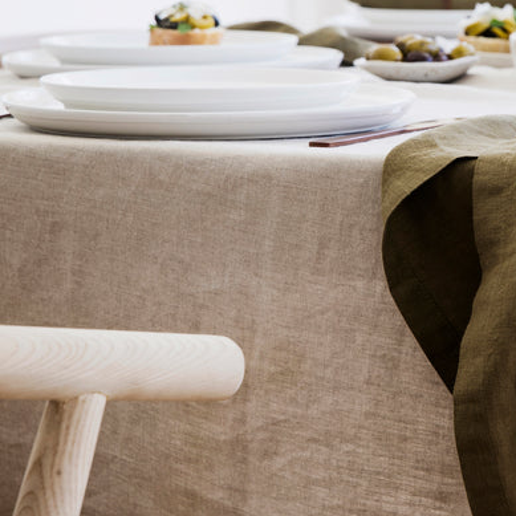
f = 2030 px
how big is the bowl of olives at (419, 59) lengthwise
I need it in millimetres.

113

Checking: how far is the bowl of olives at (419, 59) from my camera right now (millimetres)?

1891

